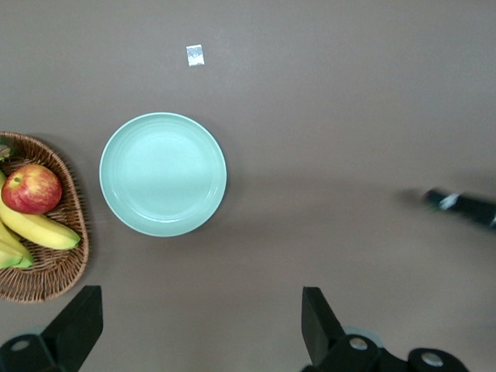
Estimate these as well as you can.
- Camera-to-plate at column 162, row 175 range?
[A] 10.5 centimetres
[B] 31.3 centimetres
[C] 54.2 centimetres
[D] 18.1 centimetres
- C
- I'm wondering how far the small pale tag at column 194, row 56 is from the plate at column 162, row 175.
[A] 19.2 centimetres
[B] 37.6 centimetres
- A
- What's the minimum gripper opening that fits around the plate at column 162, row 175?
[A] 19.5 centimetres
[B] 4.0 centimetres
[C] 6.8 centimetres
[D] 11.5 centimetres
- A
